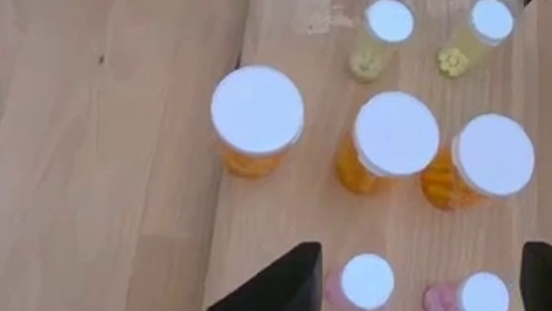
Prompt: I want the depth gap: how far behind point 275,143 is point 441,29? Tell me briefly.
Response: by 10.8 centimetres

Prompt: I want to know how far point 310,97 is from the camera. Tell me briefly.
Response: 34.9 centimetres or so.

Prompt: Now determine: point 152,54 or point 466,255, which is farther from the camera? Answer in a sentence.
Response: Point 152,54 is the farther one.

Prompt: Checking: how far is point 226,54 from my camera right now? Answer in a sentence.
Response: I'd say 39.9 centimetres.

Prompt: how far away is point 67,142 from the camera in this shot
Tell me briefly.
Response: Estimated at 36.9 centimetres.

